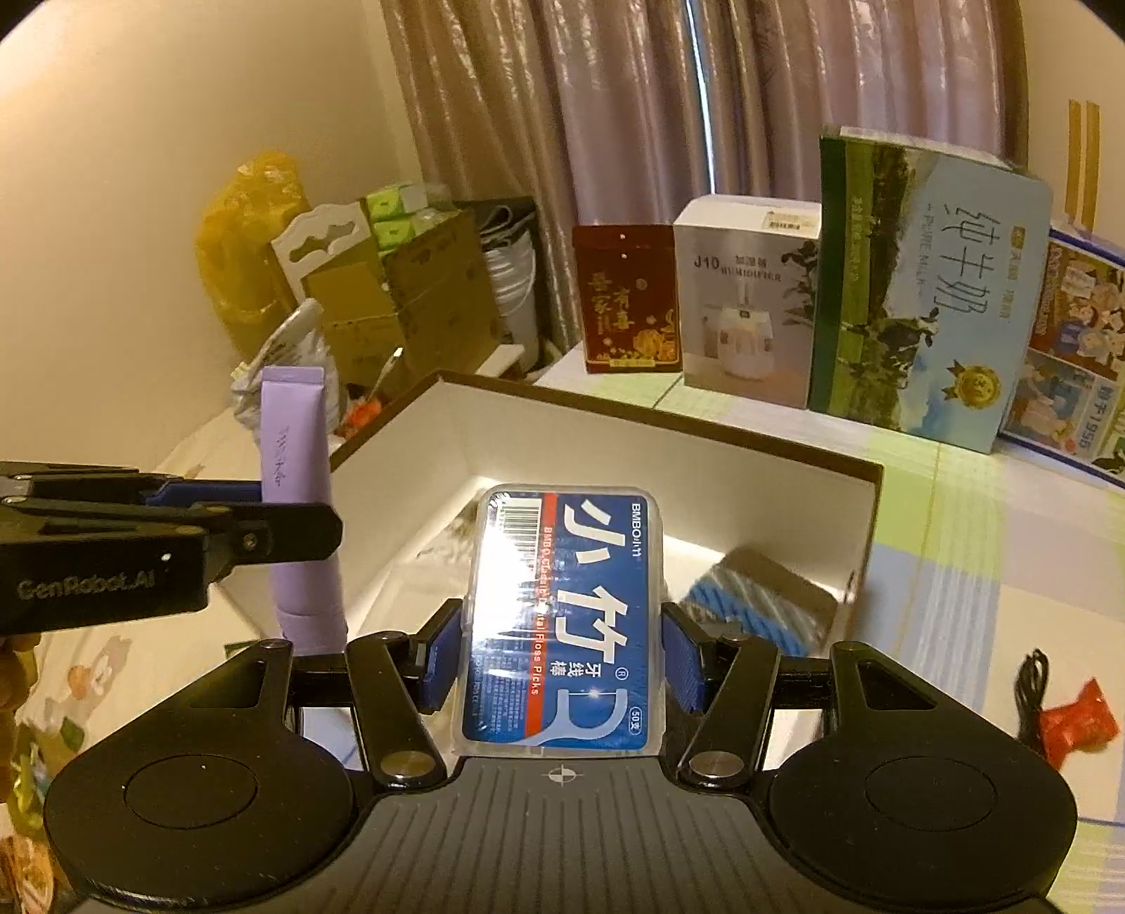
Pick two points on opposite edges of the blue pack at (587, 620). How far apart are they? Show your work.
Actual span ≈ 4.8 cm
Edge pixels: (465, 619), (658, 622)
Span in the image = √((658 − 465)² + (622 − 619)²) = 193 px
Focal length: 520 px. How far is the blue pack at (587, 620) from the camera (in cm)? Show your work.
Depth = focal length × actual span ÷ span in the image = 520 × 4.8 ÷ 193 = 12.9 cm
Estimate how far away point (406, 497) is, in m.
0.423
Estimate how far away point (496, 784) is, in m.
0.054
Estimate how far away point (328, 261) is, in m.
1.054
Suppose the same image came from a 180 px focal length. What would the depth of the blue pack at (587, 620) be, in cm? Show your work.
Depth = focal length × actual span ÷ span in the image = 180 × 4.8 ÷ 193 = 4.5 cm
